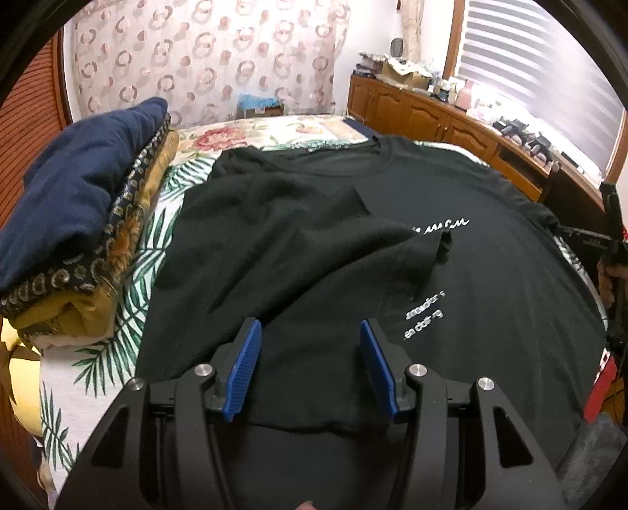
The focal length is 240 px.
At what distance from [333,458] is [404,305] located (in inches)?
4.09

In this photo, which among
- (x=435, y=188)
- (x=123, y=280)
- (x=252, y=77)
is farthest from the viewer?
(x=252, y=77)

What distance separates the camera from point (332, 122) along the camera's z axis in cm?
122.8

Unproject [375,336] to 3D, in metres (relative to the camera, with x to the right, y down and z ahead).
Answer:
(0.028, 0.033, 0.100)

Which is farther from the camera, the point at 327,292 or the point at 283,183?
the point at 283,183

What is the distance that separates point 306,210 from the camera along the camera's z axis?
0.200 m

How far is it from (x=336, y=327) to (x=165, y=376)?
10.1 cm

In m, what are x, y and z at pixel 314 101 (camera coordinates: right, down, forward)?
(0.019, -1.402, 1.789)

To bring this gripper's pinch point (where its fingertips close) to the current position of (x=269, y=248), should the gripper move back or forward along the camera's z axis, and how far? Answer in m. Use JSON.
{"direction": "forward", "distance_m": 0.036}

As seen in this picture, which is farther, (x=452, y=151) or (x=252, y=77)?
(x=252, y=77)

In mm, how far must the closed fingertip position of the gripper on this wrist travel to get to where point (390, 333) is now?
49

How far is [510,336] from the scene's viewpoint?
0.133 metres

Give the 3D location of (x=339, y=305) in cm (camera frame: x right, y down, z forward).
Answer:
(1.6, 2.6, 14.0)

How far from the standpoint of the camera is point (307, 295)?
5.58 inches

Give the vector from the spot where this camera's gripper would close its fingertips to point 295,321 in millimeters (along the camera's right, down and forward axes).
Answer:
(-9, 0, 4)

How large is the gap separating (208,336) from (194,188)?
14.5cm

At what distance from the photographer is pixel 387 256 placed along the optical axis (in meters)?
0.152

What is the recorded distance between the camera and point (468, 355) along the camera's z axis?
4.92 inches

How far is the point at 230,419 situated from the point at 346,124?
1452 millimetres

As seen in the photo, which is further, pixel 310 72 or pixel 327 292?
pixel 310 72

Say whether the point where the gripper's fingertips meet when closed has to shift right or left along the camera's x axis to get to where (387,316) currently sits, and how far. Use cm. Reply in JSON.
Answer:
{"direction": "right", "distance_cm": 4.7}

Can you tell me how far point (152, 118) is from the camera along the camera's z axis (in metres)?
0.179

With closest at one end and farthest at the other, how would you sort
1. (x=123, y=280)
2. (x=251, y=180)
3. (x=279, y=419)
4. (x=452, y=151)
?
(x=279, y=419) → (x=123, y=280) → (x=251, y=180) → (x=452, y=151)

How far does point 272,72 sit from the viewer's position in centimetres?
148.6

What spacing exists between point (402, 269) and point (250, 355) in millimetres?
106

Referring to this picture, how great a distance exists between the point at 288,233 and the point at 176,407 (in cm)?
14.1

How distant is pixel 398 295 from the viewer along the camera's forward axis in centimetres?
14.9
